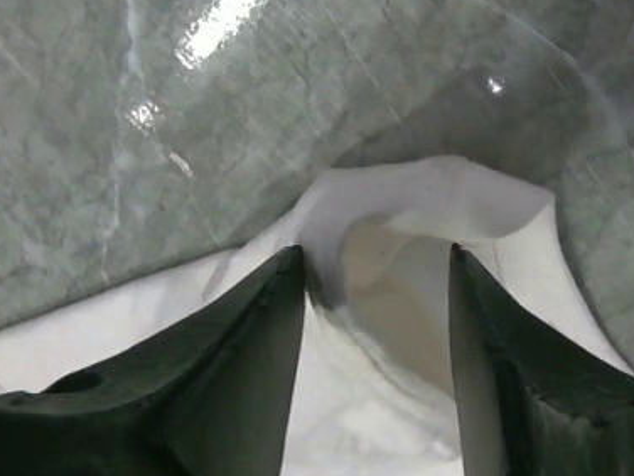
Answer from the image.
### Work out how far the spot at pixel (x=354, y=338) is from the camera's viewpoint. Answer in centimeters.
19.2

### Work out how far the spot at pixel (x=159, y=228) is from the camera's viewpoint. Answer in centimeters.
22.2

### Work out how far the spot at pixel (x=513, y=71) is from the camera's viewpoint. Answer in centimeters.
14.3

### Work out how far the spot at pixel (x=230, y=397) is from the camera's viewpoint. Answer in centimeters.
8.9

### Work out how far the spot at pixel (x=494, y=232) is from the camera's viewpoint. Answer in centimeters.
16.3

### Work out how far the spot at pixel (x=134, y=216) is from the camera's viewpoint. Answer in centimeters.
22.3

